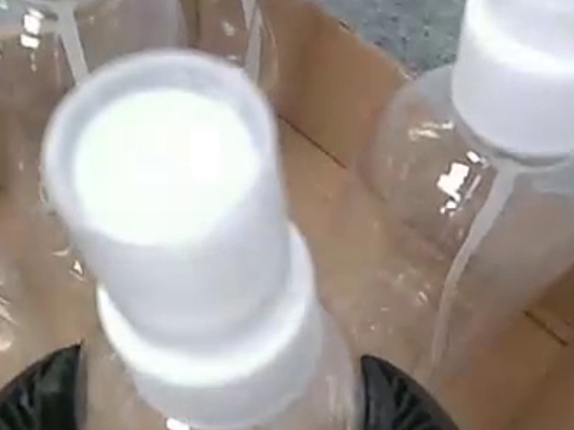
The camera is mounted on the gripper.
sensor-to-point column 133, row 235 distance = 7 centimetres
point column 300, row 142 distance from viewpoint = 25 centimetres
point column 170, row 256 distance to camera = 7 centimetres
spatial distance point column 328, row 380 to point column 170, row 256 = 5 centimetres
closer: point column 539, row 371 or point column 328, row 380 = point column 328, row 380
